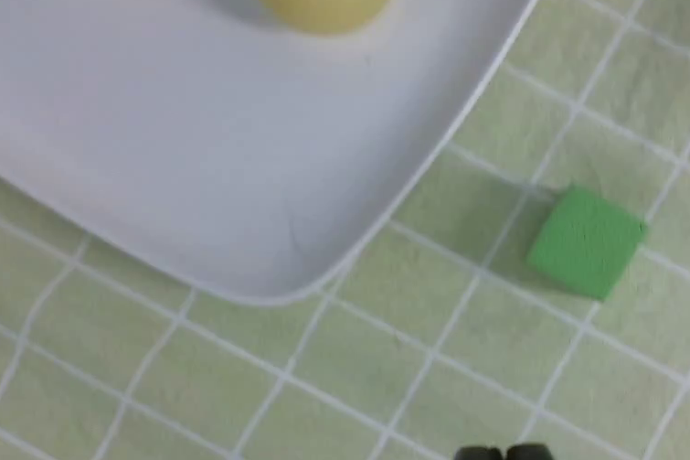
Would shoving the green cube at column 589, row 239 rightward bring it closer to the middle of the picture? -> No.
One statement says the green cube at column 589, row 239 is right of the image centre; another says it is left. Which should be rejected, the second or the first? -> The second.
